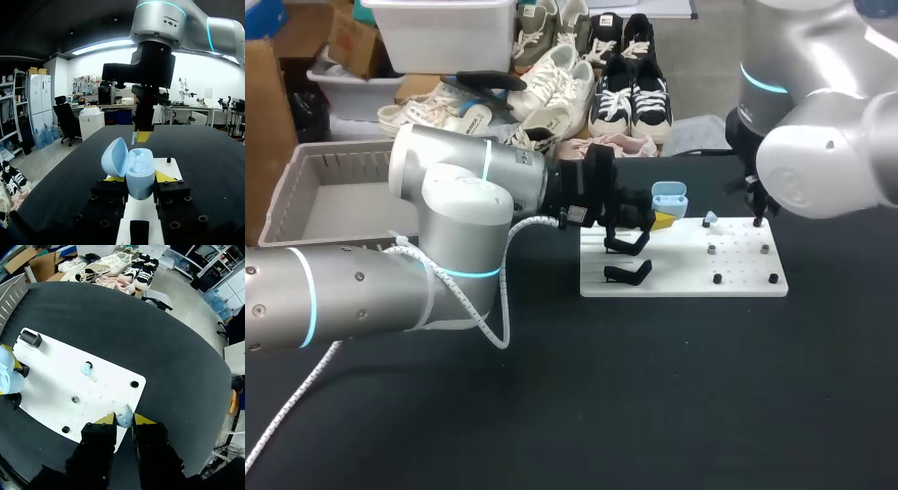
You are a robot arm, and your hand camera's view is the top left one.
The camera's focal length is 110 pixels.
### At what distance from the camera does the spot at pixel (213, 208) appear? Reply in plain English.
The camera is 0.091 meters from the spot at pixel (213, 208).

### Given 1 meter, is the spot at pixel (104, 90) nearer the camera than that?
no

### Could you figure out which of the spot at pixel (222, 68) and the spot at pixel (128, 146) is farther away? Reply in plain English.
The spot at pixel (222, 68) is further.

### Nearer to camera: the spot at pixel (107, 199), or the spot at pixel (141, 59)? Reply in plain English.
Going with the spot at pixel (107, 199).

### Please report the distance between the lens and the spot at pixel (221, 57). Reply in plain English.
It's roughly 2.026 meters from the lens.

